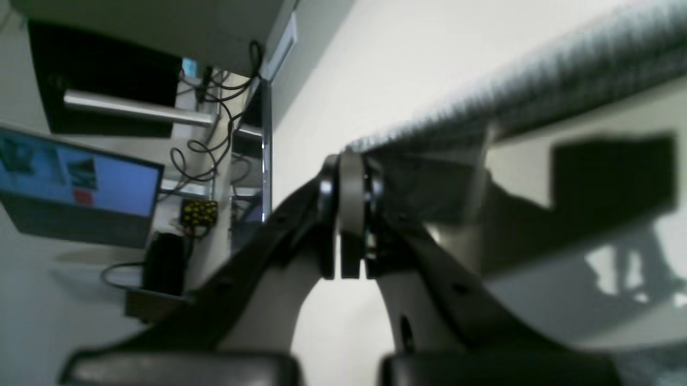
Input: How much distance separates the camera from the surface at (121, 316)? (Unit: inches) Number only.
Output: 54.7
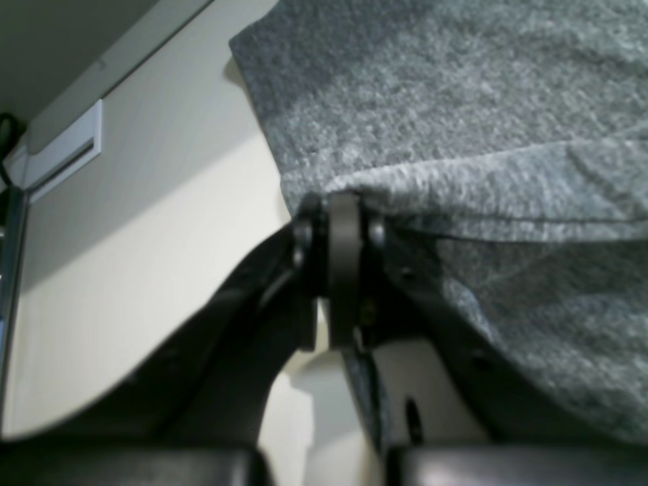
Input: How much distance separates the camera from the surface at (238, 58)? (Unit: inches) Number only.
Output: 11.0
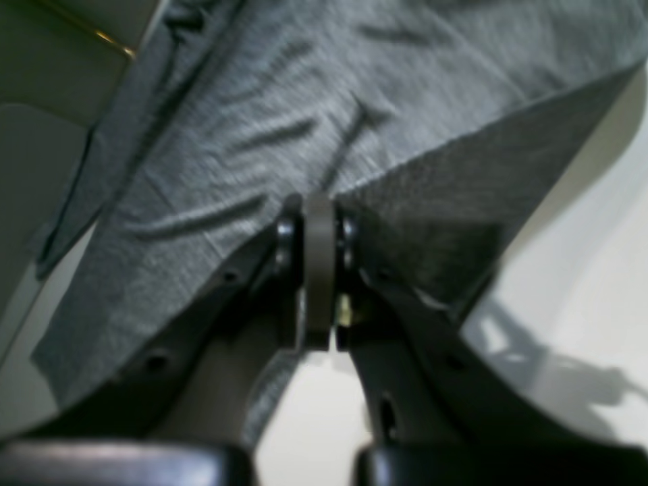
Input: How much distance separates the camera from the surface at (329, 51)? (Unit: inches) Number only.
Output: 10.0
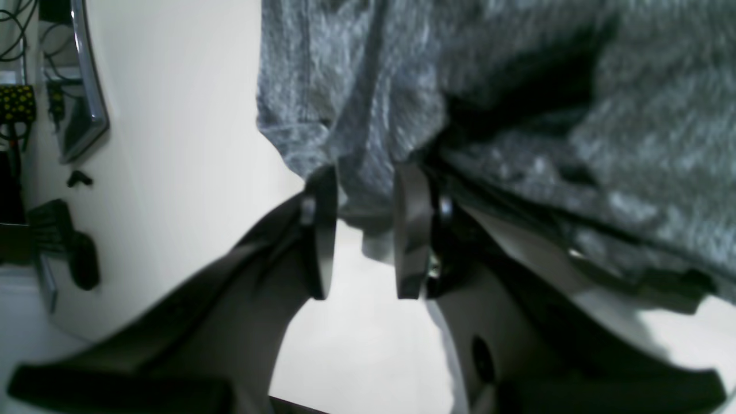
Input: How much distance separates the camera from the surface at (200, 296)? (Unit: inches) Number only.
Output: 2.4
